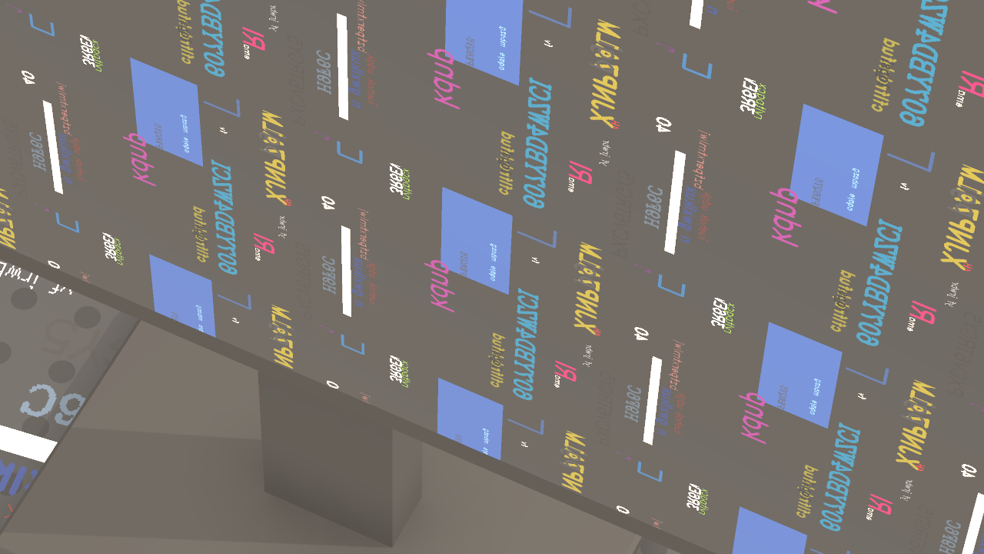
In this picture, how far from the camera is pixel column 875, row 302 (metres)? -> 1.088
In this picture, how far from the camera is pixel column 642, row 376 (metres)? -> 1.182
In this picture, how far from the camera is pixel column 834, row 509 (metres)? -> 1.191
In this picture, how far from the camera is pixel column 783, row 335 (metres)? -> 1.125
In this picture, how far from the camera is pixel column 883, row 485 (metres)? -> 1.166
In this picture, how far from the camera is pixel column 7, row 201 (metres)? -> 1.286
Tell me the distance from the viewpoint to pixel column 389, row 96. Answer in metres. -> 1.123
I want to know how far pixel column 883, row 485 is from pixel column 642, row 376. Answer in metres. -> 0.086
